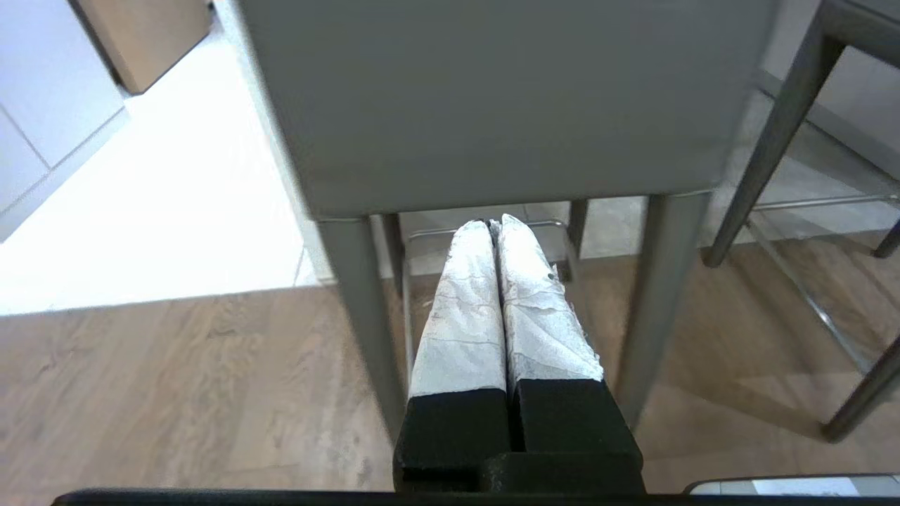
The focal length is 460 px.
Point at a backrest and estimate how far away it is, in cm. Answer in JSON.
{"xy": [458, 102], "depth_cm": 34.2}
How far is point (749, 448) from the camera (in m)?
0.76
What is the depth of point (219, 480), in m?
0.78
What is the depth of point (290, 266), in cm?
116.0
